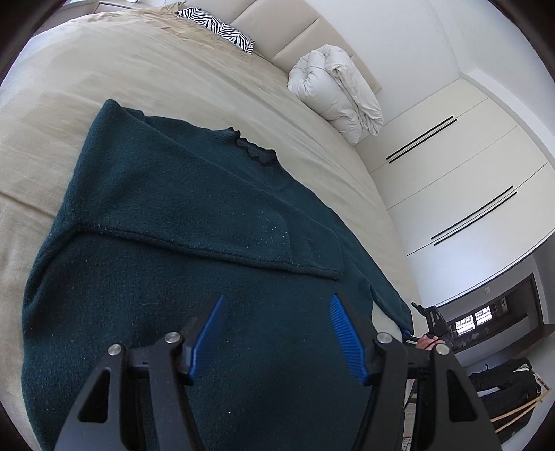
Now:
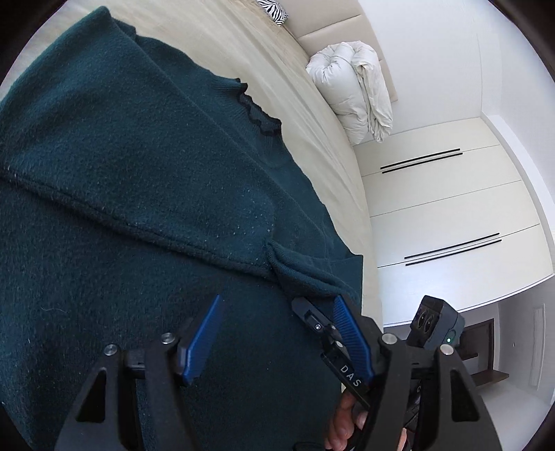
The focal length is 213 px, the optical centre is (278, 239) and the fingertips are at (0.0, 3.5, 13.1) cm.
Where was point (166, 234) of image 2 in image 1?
[214, 250]
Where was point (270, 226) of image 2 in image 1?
[284, 234]
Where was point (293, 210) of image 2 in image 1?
[303, 219]
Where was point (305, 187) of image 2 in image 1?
[310, 198]
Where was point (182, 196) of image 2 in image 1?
[218, 225]
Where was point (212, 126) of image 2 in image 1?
[224, 173]
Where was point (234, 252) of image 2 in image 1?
[261, 255]
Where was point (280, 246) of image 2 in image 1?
[296, 247]
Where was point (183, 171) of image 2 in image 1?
[214, 209]
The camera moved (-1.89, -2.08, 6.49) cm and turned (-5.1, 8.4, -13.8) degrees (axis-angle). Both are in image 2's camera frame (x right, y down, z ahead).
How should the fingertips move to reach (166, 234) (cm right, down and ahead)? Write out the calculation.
In image 1: (214, 250)
Lens distortion: large, but it has little effect on this depth
Without the rotation = (214, 250) rotated by (5.1, -8.4, 13.8) degrees = (180, 211)
Parallax in y = 211 - 234 = -23 px
Pixels from centre = 211 - 239 = -28 px
Depth = (focal length * move down - pixels from centre * move ahead) / parallax = (213 * (-2.08) - (-28) * 6.49) / (-23) = (-443.04 - (-181.72)) / (-23) = -261.32 / (-23) = 11.4 cm
Right of the camera ~ -6.7 cm
Down from the camera ~ -0.3 cm
From the fingertips = (right, down, depth) - fingertips = (-6.7, -0.3, 11.4) - (0.0, 3.5, 13.1) = (-6.7, -3.8, -1.7) cm
Would the fingertips close on that exact spot? no
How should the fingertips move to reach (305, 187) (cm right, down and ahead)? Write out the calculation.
In image 1: (310, 198)
Lens distortion: small
Without the rotation = (310, 198) rotated by (5.1, -8.4, 13.8) degrees = (290, 184)
Parallax in x = 290 - 305 = -15 px
Pixels from centre = 290 - 278 = 12 px
Depth = (focal length * move right - pixels from centre * move ahead) / parallax = (213 * (-1.89) - 12 * 6.49) / (-15) = (-402.57 - 77.88) / (-15) = -480.45 / (-15) = 32.0 cm
Right of the camera ~ 4.2 cm
Down from the camera ~ -8.0 cm
From the fingertips = (right, down, depth) - fingertips = (4.2, -8.0, 32.0) - (0.0, 3.5, 13.1) = (4.2, -11.5, 18.9) cm
Would the fingertips close on that exact spot? no
